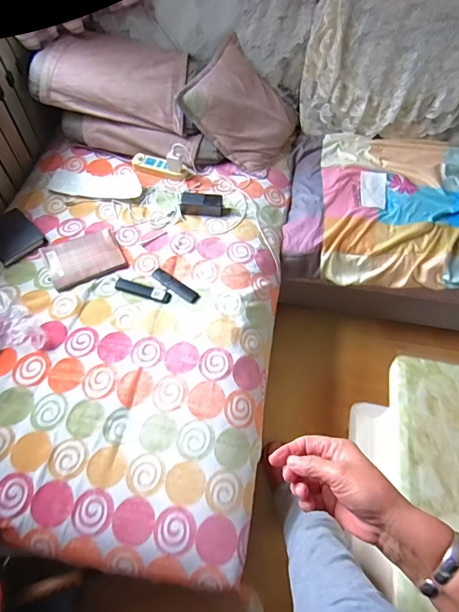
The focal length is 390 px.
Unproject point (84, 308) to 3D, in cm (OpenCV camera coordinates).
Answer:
(-38.1, 0.7, 102.8)

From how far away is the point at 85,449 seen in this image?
862 millimetres

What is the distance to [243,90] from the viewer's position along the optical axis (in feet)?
4.34

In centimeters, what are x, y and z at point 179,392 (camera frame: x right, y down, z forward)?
(-11.8, 20.3, 91.9)

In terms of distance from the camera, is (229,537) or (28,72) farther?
(28,72)

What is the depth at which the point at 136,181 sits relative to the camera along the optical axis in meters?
1.26

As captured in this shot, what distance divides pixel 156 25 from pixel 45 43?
36.8 cm

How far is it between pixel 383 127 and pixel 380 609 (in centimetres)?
134.6

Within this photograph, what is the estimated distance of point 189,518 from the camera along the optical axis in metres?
0.80

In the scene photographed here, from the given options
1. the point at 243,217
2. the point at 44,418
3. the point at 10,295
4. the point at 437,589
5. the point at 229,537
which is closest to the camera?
the point at 437,589

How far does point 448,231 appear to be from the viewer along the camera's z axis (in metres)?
1.18

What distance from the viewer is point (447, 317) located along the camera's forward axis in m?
1.45

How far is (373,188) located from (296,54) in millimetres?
530

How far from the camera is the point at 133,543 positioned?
0.78 m

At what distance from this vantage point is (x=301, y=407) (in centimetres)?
134.7

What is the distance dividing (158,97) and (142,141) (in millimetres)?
143

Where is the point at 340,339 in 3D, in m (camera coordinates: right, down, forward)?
(0.437, 0.133, 1.534)

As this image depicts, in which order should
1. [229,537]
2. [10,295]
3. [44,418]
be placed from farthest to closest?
[10,295], [44,418], [229,537]

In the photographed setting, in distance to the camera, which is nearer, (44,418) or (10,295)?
(44,418)

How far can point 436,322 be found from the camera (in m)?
1.48

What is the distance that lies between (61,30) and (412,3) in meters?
1.07

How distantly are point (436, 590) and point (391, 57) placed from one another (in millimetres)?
1403
